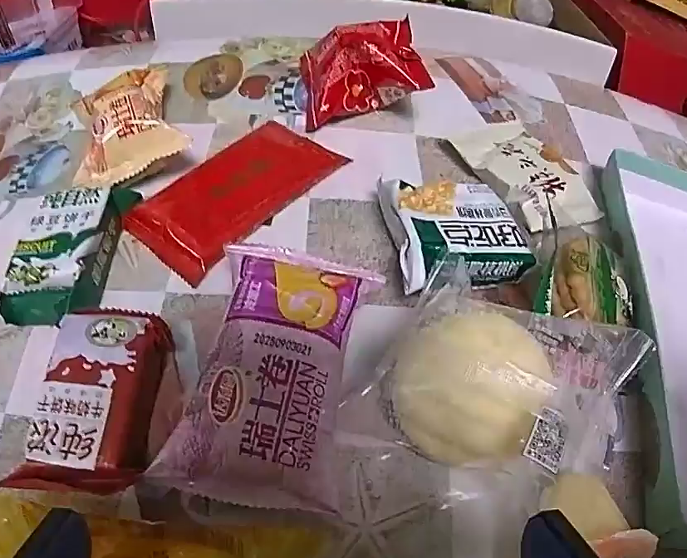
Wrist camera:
Operator: I want the one farther from the camera, the point at (402, 107) or the point at (539, 164).
Robot: The point at (402, 107) lies farther out.
Operator: I want the one farther from the camera, the point at (650, 408) or the point at (684, 197).
Robot: The point at (684, 197) lies farther out.
Operator: I want the one farther from the camera, the point at (647, 44) or the point at (73, 472).
Robot: The point at (647, 44) lies farther out.
